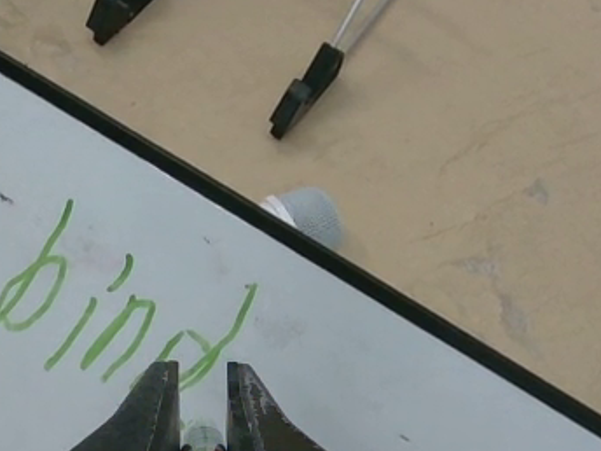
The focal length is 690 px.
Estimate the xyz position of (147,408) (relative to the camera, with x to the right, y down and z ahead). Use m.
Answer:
(-0.026, 0.031, 0.112)

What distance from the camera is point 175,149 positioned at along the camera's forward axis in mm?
452

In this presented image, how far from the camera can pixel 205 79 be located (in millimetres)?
481

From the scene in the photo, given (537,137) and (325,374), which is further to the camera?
(537,137)

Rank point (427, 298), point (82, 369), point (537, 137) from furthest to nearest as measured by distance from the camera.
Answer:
point (537, 137) → point (427, 298) → point (82, 369)

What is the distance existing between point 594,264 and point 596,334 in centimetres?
4.6

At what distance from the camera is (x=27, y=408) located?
0.750 ft

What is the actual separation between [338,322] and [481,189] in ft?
0.805

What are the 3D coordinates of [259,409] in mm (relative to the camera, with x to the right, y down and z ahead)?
(-7, 31, 114)

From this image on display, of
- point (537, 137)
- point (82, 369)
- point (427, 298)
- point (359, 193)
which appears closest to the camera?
point (82, 369)

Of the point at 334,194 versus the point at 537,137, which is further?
the point at 537,137

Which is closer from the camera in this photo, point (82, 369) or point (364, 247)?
point (82, 369)

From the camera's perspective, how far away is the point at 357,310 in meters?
0.244

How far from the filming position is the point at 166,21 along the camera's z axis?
0.502 meters

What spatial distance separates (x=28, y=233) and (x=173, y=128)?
0.234 meters

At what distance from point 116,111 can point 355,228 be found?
0.178m

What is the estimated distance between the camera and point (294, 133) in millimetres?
466

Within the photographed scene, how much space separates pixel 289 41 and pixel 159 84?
0.098m

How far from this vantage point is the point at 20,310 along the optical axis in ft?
0.761

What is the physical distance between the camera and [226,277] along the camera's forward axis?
23.9 cm

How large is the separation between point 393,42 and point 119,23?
0.194 m

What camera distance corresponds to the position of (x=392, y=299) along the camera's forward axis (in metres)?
0.246

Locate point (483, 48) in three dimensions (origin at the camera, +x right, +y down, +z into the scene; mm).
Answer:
(127, -124, 519)
